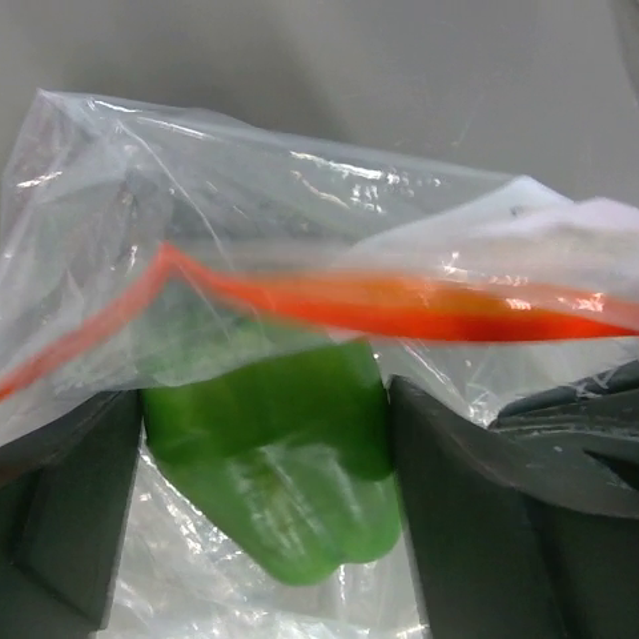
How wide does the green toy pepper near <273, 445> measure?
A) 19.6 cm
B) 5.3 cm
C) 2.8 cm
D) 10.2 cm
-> B
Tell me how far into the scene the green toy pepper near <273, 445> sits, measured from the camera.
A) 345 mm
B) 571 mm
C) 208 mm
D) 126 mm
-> D
